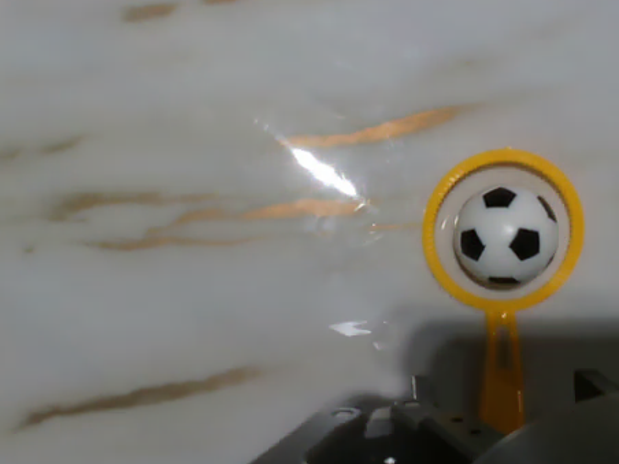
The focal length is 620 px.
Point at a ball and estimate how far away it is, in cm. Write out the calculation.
Position in the image: (506, 237)
Endpoints: (455, 237), (558, 237)
Size in pixels = 558 − 455 = 103 px
Real size ≈ 3.3 cm
Depth = focal length × real size ÷ size in pixels = 620 × 3.3 ÷ 103 = 19.9 cm
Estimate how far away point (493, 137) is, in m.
0.231
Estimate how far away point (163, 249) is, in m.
0.226
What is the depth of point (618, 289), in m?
0.232
